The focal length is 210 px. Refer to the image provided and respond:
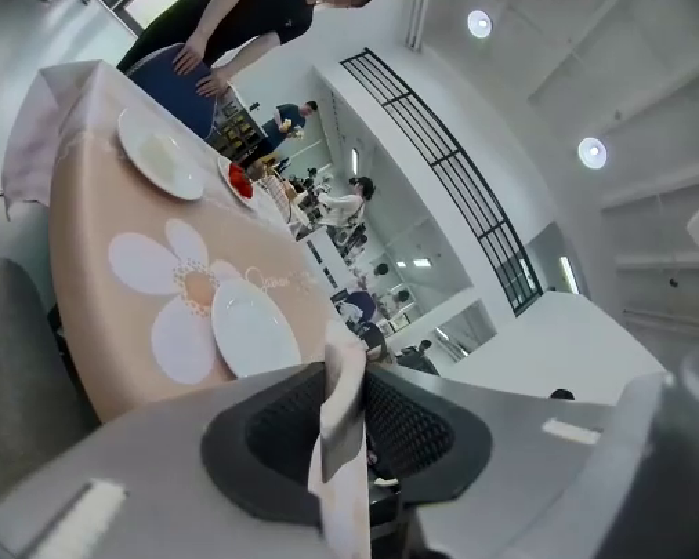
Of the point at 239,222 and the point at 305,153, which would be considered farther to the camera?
the point at 305,153

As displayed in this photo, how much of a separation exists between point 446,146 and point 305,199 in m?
2.772

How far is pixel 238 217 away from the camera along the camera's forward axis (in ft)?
1.159

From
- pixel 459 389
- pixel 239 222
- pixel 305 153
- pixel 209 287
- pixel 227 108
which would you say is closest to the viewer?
pixel 459 389

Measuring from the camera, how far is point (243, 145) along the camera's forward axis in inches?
100.28

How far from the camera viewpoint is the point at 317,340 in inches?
16.20

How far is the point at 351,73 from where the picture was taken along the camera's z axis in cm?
293.3

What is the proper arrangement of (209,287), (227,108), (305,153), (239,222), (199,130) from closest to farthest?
(209,287)
(239,222)
(199,130)
(227,108)
(305,153)

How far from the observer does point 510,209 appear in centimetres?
303.9

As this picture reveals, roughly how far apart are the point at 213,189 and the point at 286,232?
14.33 inches

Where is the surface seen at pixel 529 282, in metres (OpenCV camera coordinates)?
(3.303, 0.106, 3.162)

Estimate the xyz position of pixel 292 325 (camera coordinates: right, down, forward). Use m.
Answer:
(-0.096, 0.078, 0.344)

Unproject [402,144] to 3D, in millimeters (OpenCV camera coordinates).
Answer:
(906, -2264, 3044)

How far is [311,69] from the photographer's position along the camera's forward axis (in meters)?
2.698

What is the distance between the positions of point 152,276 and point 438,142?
4182 millimetres

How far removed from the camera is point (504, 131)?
282.3cm

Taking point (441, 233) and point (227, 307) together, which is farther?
point (441, 233)

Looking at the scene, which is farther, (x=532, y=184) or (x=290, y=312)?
(x=532, y=184)

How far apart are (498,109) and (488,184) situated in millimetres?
1496

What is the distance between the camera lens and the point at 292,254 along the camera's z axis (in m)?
0.586

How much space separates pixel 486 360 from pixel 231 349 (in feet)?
11.097

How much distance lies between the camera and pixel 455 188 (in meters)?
3.129

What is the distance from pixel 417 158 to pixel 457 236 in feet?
4.819
